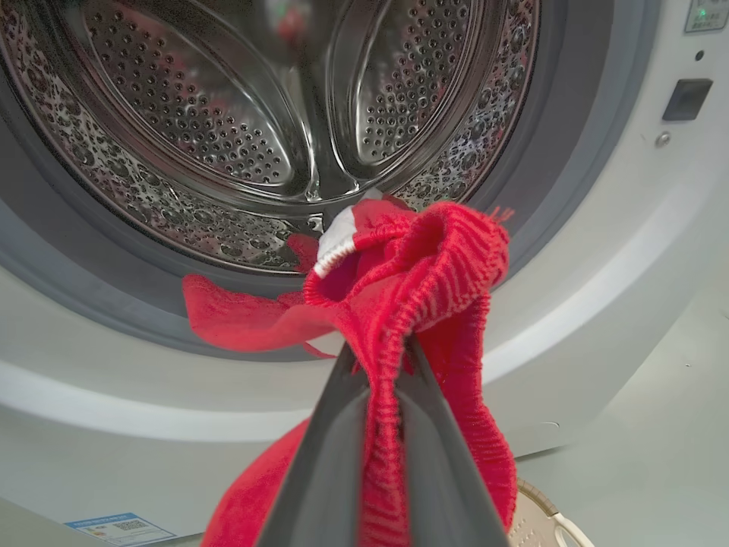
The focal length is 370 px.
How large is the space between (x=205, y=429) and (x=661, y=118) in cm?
37.7

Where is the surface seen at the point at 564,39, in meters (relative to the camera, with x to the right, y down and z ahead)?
(0.094, -0.111, 0.171)

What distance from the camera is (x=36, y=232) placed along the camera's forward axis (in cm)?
19.0

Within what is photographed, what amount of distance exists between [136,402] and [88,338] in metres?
0.07

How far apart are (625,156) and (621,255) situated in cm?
7.6

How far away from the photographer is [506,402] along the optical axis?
350 millimetres

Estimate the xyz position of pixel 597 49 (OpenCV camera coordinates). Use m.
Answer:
(0.110, -0.106, 0.169)

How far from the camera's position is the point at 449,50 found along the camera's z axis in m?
0.46

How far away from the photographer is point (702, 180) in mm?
213

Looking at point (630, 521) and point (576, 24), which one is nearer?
point (576, 24)

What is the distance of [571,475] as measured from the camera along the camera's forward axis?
0.53 m

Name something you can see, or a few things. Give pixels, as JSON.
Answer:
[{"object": "steel drum", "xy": [220, 129]}]

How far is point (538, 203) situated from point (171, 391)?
0.28 m

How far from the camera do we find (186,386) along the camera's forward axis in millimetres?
270

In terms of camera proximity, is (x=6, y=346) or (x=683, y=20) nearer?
(x=683, y=20)

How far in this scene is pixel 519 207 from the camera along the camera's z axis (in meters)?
0.23

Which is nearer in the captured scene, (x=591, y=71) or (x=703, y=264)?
(x=591, y=71)

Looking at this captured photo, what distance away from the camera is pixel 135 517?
1.195ft
